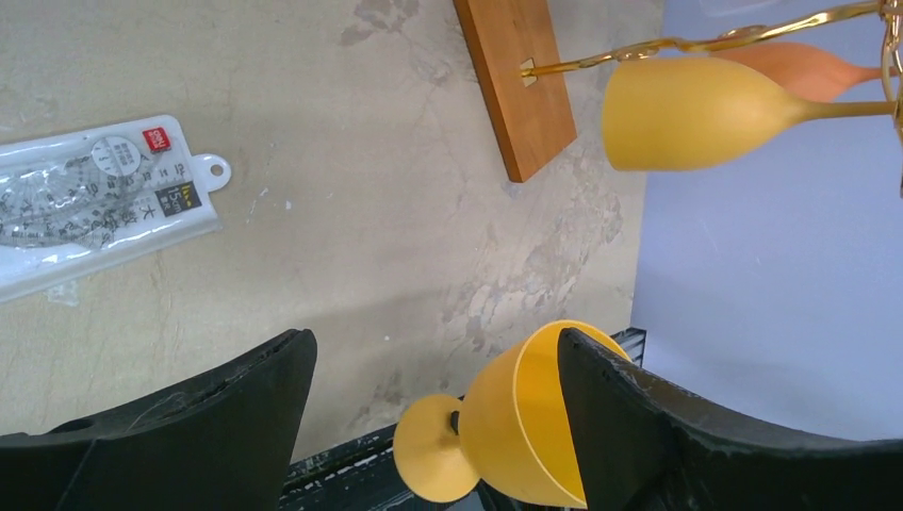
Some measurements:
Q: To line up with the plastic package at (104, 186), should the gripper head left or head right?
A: Left.
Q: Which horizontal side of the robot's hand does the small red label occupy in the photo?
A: Left.
